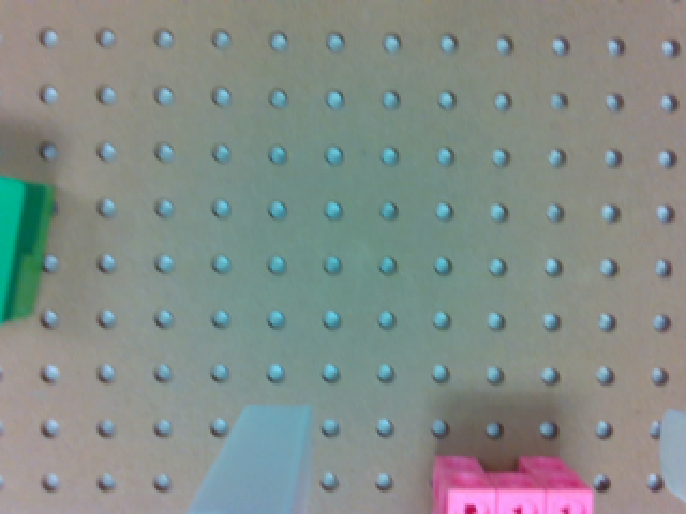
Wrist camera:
What's the distance from my viewpoint to point [414, 356]? Approx. 30.2 cm
I need to know: is point [58, 183] over 10 cm from the camera? Yes
Where along the depth axis is point [386, 155], counting from the camera? Approx. 30.0 cm
